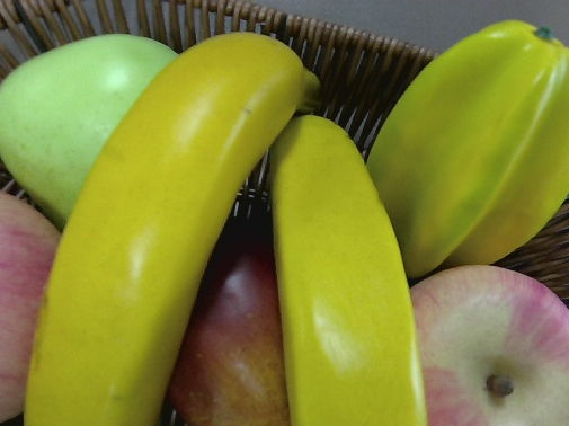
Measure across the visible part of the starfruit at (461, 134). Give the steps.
Physical size ~ 7.1 cm
Endpoints: (411, 84), (547, 221)
Size in the image = sqrt((547 - 411)**2 + (221 - 84)**2) = 193 px
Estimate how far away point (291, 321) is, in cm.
13.7
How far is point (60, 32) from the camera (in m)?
0.21
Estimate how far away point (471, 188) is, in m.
0.17
